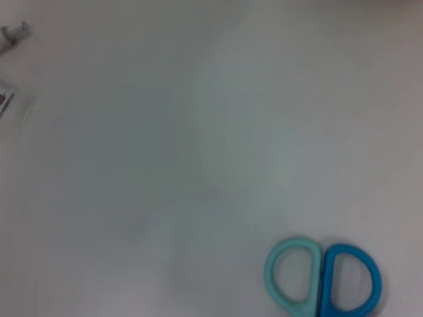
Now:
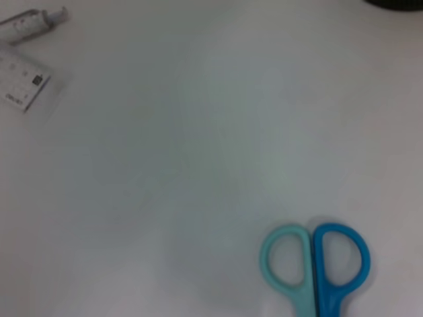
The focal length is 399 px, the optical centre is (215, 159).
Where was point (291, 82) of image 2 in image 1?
[264, 80]
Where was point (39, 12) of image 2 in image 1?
[0, 29]
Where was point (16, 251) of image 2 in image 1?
out of view
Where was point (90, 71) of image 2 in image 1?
[58, 86]
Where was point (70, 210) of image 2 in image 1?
[47, 231]
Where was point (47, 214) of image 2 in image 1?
[23, 237]
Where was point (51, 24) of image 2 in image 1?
[13, 40]
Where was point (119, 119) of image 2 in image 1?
[91, 133]
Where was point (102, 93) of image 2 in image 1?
[71, 107]
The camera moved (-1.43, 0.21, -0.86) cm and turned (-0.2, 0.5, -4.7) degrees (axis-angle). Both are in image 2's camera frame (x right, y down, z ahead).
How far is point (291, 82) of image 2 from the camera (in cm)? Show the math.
In image 1: (264, 80)
Lens distortion: small
Without the rotation = (264, 80) rotated by (0.2, -0.5, 4.7) degrees = (267, 83)
Shift in x = 267 - 291 = -24 px
Pixels from centre = 267 - 215 = 52 px
Depth = (focal length · move right - pixels from centre · move ahead) / shift = (399 · (-1.43) - 52 · (-0.86)) / (-24) = (-570.57 - (-44.72)) / (-24) = -525.85 / (-24) = 21.9 cm
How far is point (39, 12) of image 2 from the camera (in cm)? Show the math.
In image 1: (0, 29)
Lens distortion: small
Without the rotation = (0, 29) rotated by (0.2, -0.5, 4.7) degrees = (7, 9)
Shift in x = 7 - 39 = -32 px
Pixels from centre = 7 - 215 = -208 px
Depth = (focal length · move right - pixels from centre · move ahead) / shift = (399 · (-1.43) - (-208) · (-0.86)) / (-32) = (-570.57 - 178.88) / (-32) = -749.45 / (-32) = 23.4 cm
